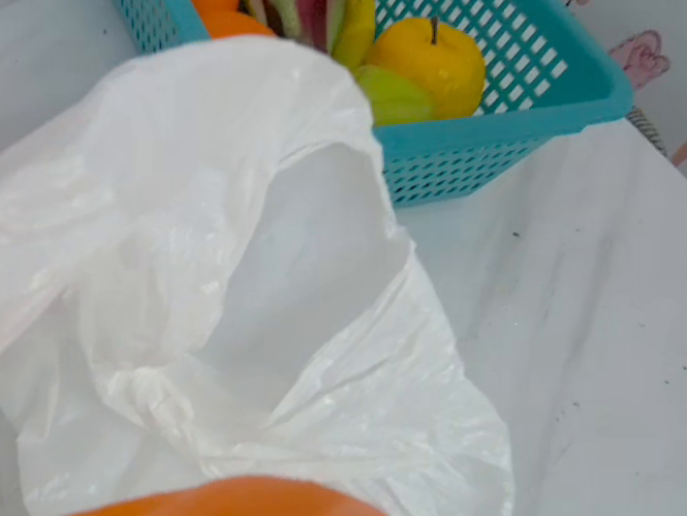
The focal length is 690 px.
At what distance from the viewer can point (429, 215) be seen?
47.0cm

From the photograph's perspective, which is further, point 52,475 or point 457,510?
point 457,510

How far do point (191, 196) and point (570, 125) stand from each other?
0.277 meters

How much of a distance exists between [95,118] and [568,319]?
39.7 cm

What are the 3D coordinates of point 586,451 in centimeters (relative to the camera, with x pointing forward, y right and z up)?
(40.9, 12.9, -10.0)

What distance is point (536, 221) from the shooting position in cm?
51.1

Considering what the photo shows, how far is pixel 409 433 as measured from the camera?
205 mm

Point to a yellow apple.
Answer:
[430, 64]

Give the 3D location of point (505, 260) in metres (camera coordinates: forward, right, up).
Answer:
(0.475, 0.099, -0.002)

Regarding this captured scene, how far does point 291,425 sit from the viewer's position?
199 mm

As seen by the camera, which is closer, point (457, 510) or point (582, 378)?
point (457, 510)

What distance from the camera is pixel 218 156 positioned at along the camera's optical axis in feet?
0.542

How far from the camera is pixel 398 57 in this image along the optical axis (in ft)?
1.469

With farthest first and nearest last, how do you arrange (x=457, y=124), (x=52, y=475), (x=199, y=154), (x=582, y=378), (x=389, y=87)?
1. (x=582, y=378)
2. (x=389, y=87)
3. (x=457, y=124)
4. (x=52, y=475)
5. (x=199, y=154)

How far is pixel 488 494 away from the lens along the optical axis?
217 mm

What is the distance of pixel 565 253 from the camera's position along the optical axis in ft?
1.652

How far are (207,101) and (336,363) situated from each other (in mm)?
80

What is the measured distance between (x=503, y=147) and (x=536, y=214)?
15.6 cm
